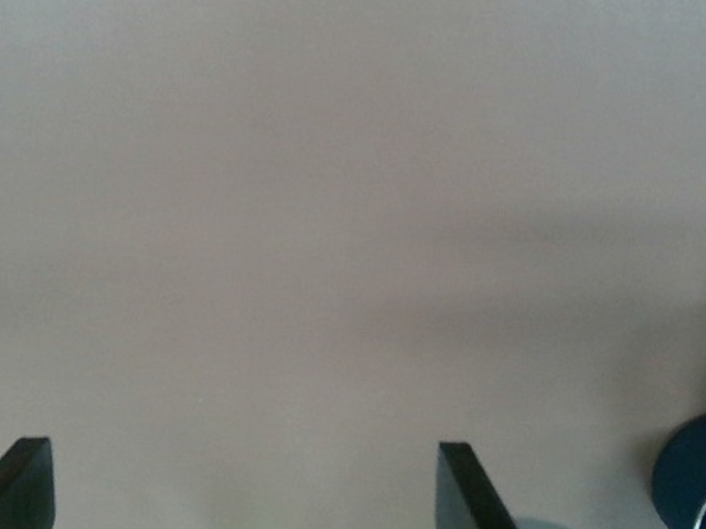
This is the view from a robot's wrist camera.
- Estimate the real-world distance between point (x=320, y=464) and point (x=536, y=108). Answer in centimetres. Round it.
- Around 40 centimetres.
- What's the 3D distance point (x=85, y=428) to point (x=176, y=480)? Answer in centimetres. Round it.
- Around 11 centimetres.
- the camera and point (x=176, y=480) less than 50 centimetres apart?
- No.
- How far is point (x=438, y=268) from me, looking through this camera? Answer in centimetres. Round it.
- Around 62 centimetres.
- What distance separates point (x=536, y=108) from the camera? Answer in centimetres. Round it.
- Around 58 centimetres.
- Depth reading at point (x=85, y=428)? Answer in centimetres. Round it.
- Around 65 centimetres.
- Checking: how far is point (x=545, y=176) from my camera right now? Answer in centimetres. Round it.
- Around 60 centimetres.
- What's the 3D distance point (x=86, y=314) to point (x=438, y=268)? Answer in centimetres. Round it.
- Around 34 centimetres.
